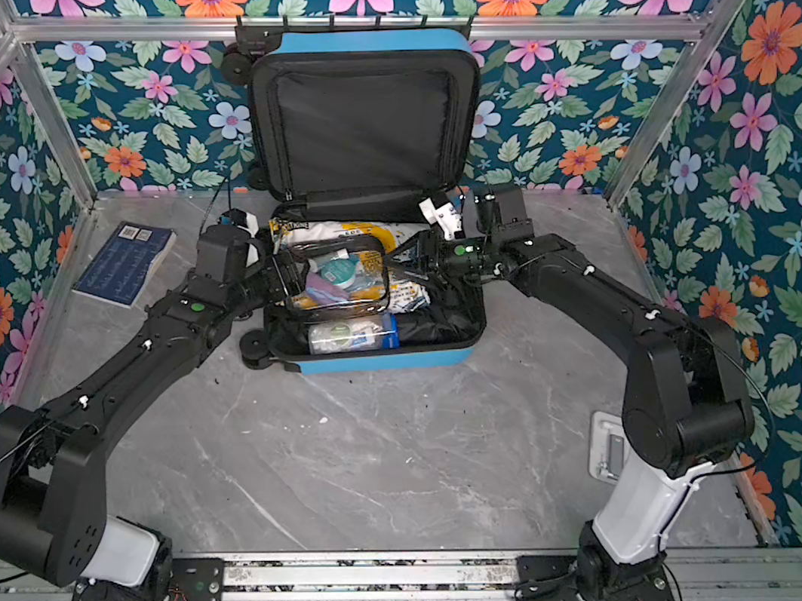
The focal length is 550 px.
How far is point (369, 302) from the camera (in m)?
0.900
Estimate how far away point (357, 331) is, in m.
0.925
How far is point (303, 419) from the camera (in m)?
0.909
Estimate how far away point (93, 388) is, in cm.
49.3
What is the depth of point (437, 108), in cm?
93.1
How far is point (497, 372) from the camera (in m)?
0.961
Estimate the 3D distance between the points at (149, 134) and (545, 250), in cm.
81.3
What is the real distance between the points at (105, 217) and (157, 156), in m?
0.178
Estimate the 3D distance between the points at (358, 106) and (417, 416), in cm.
52.4
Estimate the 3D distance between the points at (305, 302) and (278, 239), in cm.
12.5
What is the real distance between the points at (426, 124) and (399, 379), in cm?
44.3
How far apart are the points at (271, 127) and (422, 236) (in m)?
0.328
